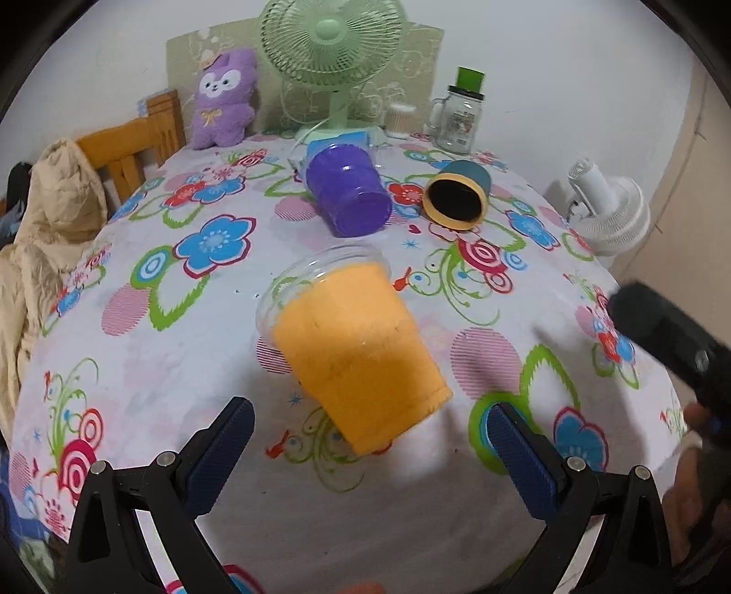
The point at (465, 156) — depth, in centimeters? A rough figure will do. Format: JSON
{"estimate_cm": 48}
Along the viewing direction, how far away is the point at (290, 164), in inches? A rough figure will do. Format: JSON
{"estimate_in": 14}
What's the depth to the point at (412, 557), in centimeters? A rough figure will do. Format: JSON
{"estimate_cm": 10}
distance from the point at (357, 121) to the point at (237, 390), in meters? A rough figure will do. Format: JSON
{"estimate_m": 0.56}
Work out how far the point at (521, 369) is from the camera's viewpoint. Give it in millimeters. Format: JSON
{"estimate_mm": 179}
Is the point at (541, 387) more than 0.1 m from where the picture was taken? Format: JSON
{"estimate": true}
